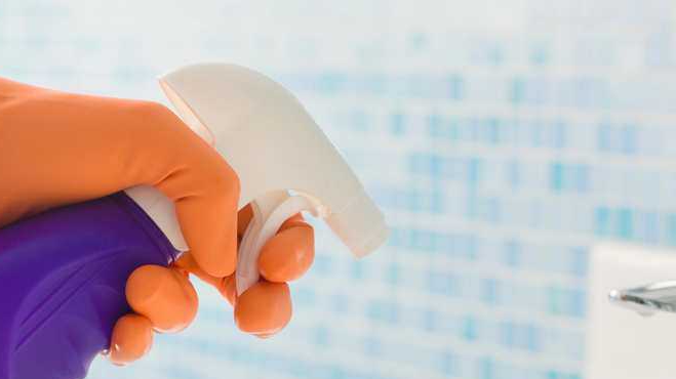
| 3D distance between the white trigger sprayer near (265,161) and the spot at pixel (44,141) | 0.076 m |
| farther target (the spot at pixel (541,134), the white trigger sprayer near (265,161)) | the spot at pixel (541,134) |
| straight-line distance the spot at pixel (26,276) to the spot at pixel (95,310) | 0.034 m |
